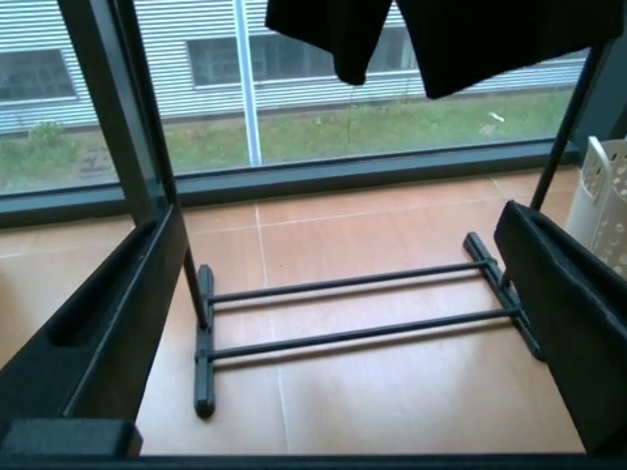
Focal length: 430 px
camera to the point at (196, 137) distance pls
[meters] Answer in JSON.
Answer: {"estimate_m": 1.32}
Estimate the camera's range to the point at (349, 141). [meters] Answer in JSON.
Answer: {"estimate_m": 1.40}
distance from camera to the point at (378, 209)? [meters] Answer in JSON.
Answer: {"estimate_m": 1.33}
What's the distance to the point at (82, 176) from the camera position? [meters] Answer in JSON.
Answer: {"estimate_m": 1.33}
